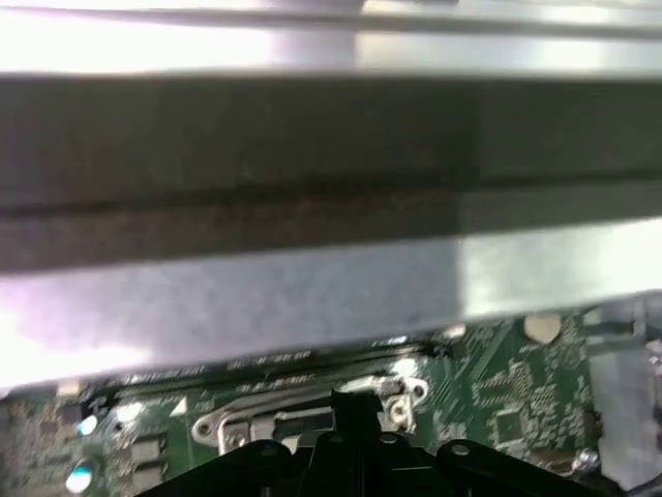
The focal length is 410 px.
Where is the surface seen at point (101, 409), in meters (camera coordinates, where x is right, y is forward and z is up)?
(-0.085, 0.151, -0.058)

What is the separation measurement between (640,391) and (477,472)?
0.20 metres

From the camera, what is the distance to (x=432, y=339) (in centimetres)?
18.1

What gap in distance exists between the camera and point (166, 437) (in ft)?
0.54

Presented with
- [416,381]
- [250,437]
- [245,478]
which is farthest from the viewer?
[416,381]

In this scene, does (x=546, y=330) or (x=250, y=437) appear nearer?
(x=250, y=437)

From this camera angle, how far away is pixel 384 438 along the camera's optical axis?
4.51 inches

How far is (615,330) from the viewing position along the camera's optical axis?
0.763 feet

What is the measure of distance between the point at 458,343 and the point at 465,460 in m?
0.07

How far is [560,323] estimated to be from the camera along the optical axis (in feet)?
0.66

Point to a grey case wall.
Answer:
(311,300)

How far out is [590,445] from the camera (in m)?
0.21

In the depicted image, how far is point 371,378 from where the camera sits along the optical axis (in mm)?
182

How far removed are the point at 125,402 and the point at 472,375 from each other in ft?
0.50

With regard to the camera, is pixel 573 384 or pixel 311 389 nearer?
pixel 311 389

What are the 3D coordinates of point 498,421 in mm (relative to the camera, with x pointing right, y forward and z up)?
(82, 197, -81)

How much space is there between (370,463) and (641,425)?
213mm

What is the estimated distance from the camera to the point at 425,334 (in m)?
0.19
